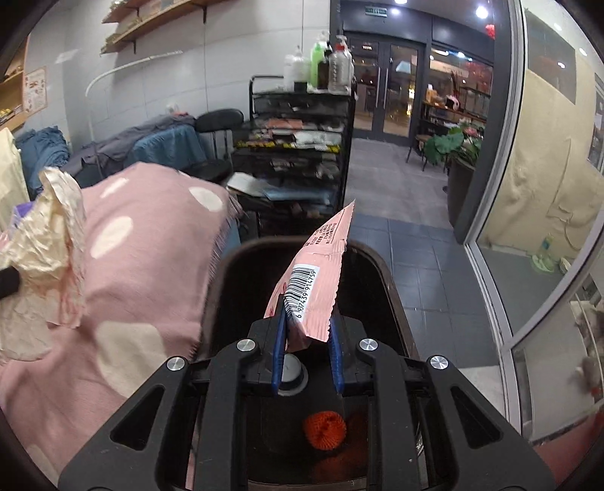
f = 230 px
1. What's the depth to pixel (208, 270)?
~0.286 meters
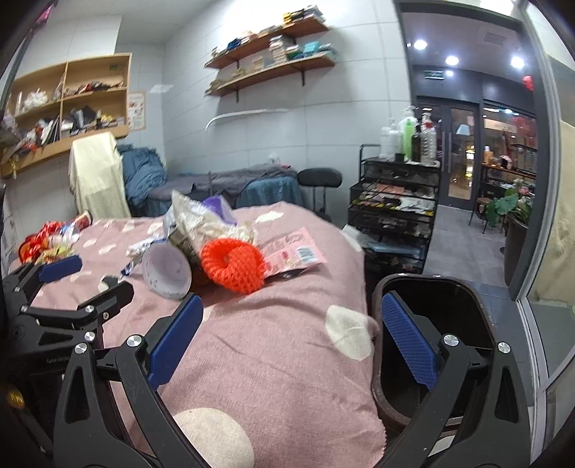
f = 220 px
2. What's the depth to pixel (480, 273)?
~1.456 meters
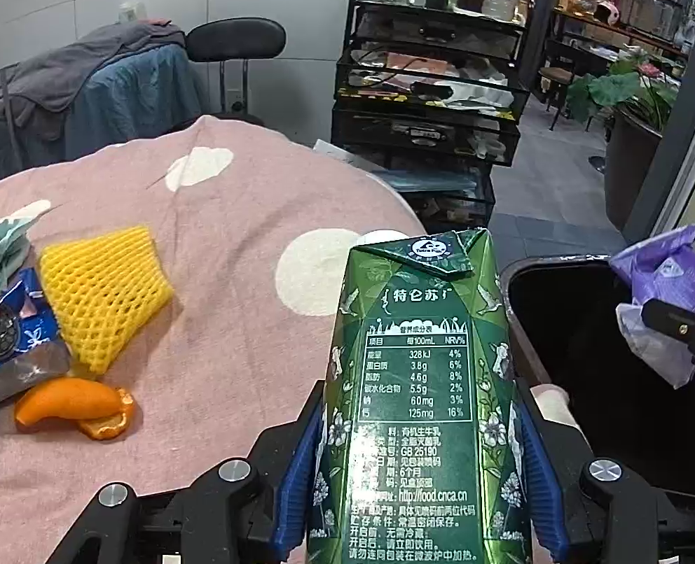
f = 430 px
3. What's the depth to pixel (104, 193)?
~0.339 meters
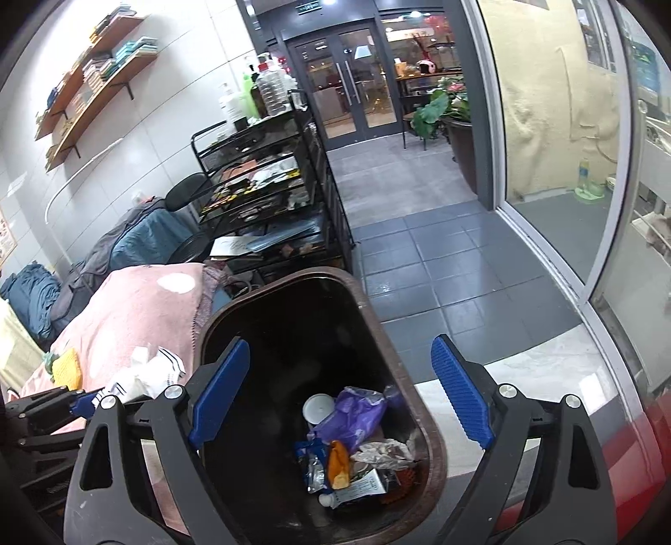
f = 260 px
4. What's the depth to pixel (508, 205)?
~1.194 meters
